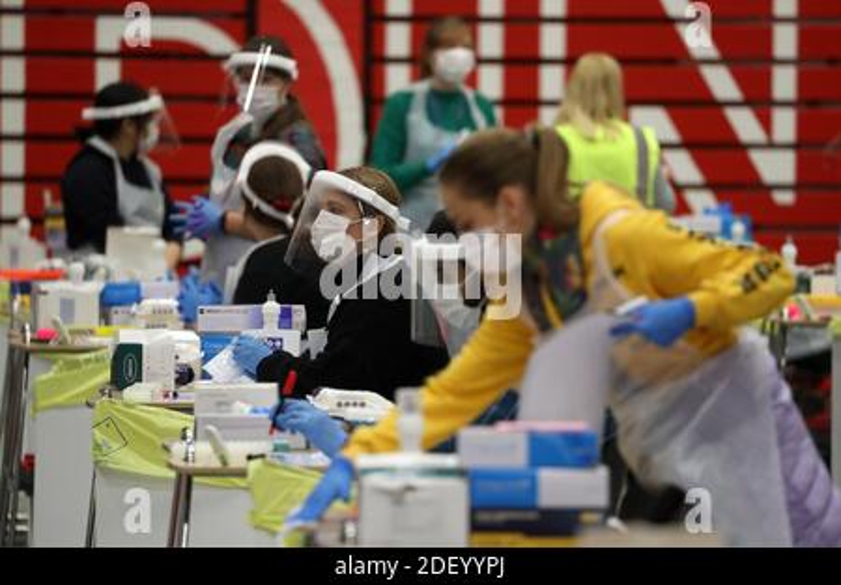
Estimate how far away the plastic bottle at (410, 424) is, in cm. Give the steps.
Endpoints: (408, 388), (411, 452)
Physical size ≈ 11.0 cm
Size in the image = √((411 - 408)² + (452 - 388)²) = 64 px
Focal length ≈ 3940 px
Distance = focal length · physical size / size in the image = 3940 · 11.0 / 64 = 677.2 cm
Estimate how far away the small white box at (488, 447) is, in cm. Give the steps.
Endpoints: (456, 446), (528, 446)
Physical size ≈ 11.7 cm
Size in the image = 528 - 456 = 72 px
Distance = focal length · physical size / size in the image = 3940 · 11.7 / 72 = 640.2 cm
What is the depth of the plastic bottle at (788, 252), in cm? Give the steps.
Endpoints: (789, 235), (793, 270)
Physical size ≈ 15.2 cm
Size in the image = √((793 - 789)² + (270 - 235)²) = 35 px
Distance = focal length · physical size / size in the image = 3940 · 15.2 / 35 = 1711.1 cm
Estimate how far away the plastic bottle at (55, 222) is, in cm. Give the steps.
Endpoints: (50, 189), (57, 257)
Physical size ≈ 35.6 cm
Size in the image = √((57 - 50)² + (257 - 189)²) = 68 px
Distance = focal length · physical size / size in the image = 3940 · 35.6 / 68 = 2062.7 cm
